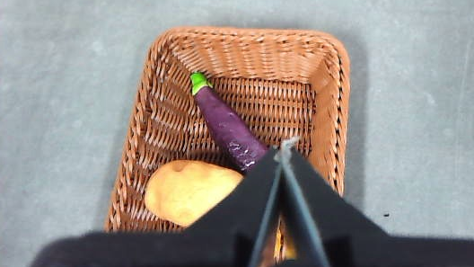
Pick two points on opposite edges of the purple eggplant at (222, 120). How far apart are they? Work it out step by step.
True size ~ 3.0 cm
Edges: (209, 132), (234, 110)
Size in pixels = sqrt((234 - 209)**2 + (132 - 110)**2) = 33 px
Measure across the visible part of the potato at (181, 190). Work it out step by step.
True size ~ 6.2 cm
Edges: (154, 213), (214, 164)
Size in pixels = sqrt((214 - 154)**2 + (213 - 164)**2) = 77 px
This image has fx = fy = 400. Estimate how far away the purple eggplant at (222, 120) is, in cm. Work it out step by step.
Depth = focal length * true size / size in pixels = 400 * 3.0 / 33 = 36.4 cm
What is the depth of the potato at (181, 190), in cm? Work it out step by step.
Depth = focal length * true size / size in pixels = 400 * 6.2 / 77 = 32.2 cm
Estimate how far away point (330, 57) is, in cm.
37.5
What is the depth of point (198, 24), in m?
0.465
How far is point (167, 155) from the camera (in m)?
0.387
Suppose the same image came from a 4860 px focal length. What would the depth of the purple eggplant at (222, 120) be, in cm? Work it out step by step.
Depth = focal length * true size / size in pixels = 4860 * 3.0 / 33 = 441.8 cm
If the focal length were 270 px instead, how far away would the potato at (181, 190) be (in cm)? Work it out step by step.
Depth = focal length * true size / size in pixels = 270 * 6.2 / 77 = 21.7 cm
